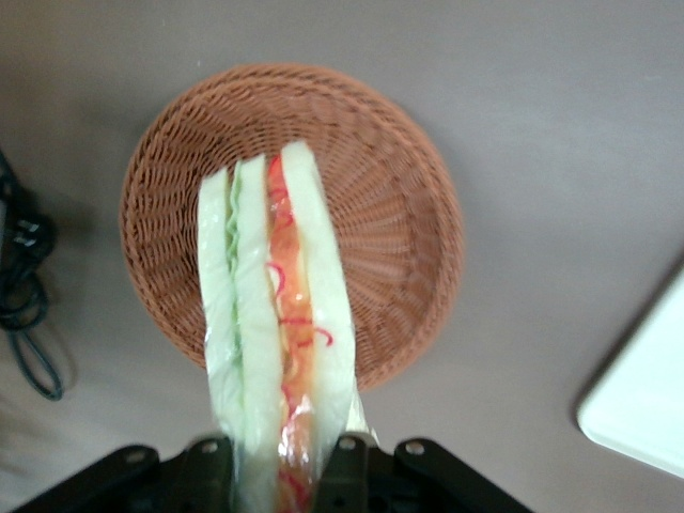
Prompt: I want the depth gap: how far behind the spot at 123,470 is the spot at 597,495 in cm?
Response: about 35.2 cm

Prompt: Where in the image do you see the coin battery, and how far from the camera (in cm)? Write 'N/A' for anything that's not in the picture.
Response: N/A

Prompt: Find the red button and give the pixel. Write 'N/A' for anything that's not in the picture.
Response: N/A

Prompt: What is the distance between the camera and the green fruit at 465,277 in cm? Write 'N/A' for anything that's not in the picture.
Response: N/A

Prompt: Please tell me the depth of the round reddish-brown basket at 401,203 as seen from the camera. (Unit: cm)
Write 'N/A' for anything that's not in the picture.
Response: about 36.2 cm

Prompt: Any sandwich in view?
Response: yes

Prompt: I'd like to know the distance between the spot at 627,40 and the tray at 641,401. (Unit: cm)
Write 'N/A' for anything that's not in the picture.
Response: about 33.0 cm

